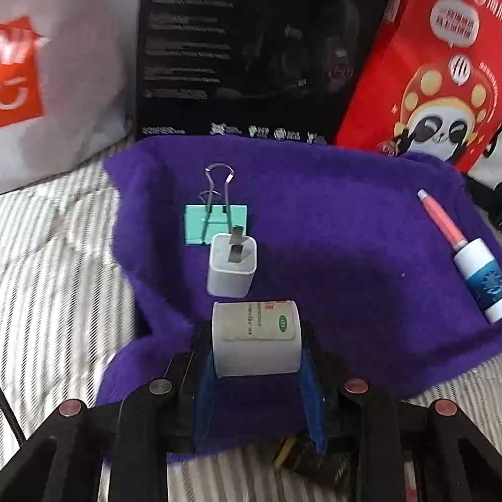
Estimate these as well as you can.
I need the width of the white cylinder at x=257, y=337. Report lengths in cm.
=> About 3.0 cm.
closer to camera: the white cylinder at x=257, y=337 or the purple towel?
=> The white cylinder.
